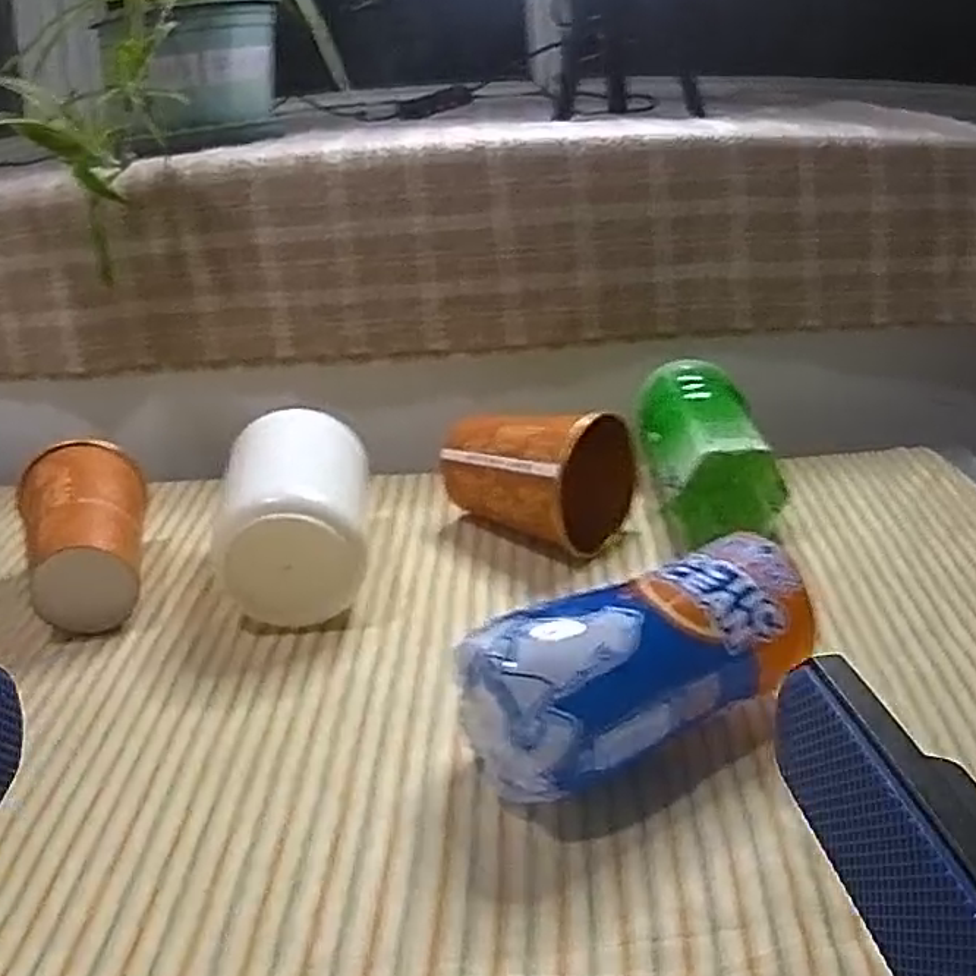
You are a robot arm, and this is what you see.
The orange cup at (541, 475), as compared with the white cup at (287, 535), is found further to the right in the image.
In this photo, the way the green bottle must go, left or right, to reach the orange cup at (541, 475) is left.
